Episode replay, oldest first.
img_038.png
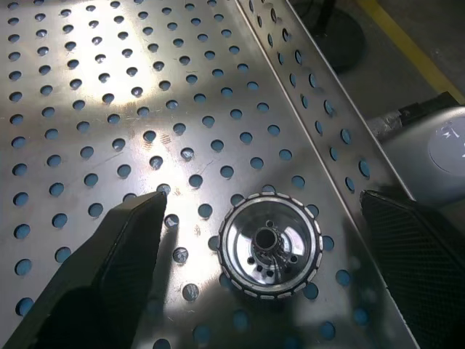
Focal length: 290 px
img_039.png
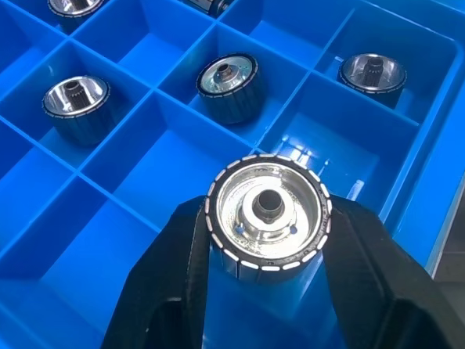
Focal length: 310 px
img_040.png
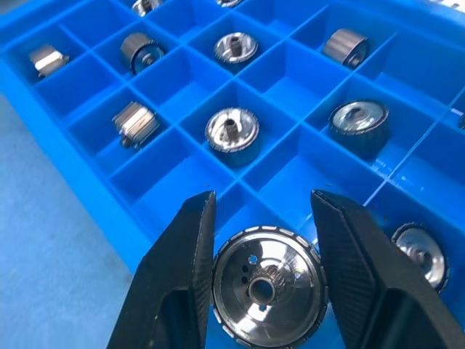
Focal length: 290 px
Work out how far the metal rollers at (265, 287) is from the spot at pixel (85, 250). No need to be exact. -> 15 centimeters.
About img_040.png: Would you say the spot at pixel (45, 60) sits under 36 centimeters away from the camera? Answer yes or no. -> Yes.
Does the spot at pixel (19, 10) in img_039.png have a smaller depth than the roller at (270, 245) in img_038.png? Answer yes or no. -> No.
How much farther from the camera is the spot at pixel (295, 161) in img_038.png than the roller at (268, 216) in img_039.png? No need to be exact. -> 4 centimeters.
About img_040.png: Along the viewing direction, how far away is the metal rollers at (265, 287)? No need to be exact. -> 8 centimeters.
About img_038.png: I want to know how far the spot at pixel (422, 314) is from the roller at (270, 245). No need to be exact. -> 4 centimeters.
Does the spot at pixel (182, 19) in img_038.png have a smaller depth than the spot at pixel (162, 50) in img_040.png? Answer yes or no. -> Yes.
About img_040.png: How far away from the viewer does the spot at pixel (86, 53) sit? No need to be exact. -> 22 centimeters.
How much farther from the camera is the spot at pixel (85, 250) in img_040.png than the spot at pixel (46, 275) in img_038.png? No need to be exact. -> 8 centimeters.
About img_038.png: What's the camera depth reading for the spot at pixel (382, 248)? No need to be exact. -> 9 centimeters.
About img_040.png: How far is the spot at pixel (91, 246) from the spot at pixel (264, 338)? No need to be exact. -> 15 centimeters.
